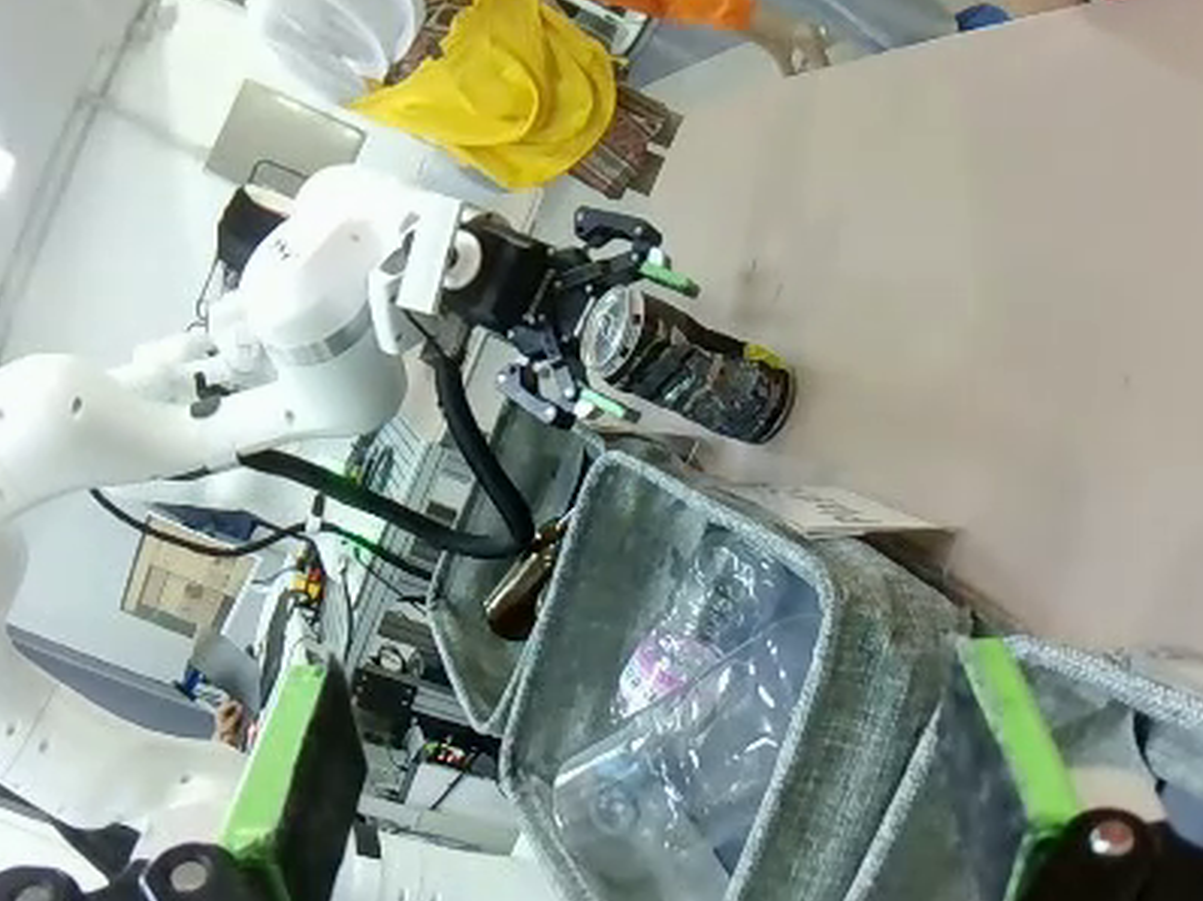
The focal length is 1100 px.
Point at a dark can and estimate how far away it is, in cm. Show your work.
Position in the image: (648, 346)
Opposite edges: (588, 318), (788, 418)
Size in the image = √((788 − 588)² + (418 − 318)²) = 224 px
Actual size ≈ 14.0 cm
Depth = focal length × actual size ÷ size in the image = 1100 × 14.0 ÷ 224 = 68.8 cm
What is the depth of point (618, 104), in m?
2.638
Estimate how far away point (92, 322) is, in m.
5.062
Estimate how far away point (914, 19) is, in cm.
212.6
